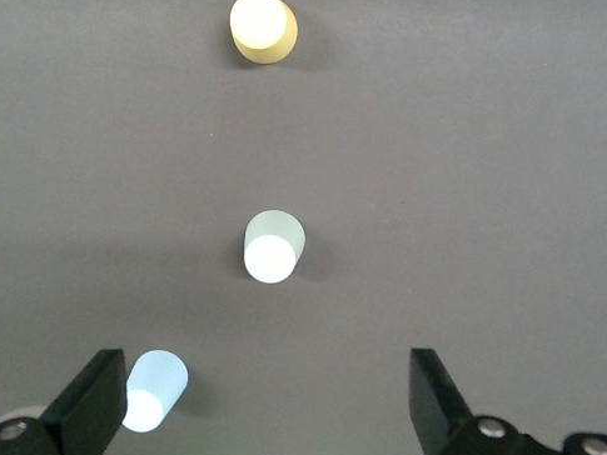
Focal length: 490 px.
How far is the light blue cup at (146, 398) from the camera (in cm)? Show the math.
True size ≈ 10.4 cm
Endpoints: (128, 429), (173, 354)
Size in the image = √((173 - 128)² + (429 - 354)²) = 87 px
Depth = focal length · true size / size in the image = 490 · 10.4 / 87 = 58.6 cm
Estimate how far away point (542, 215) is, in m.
0.60
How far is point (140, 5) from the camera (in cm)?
56.7
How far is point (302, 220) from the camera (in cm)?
61.1
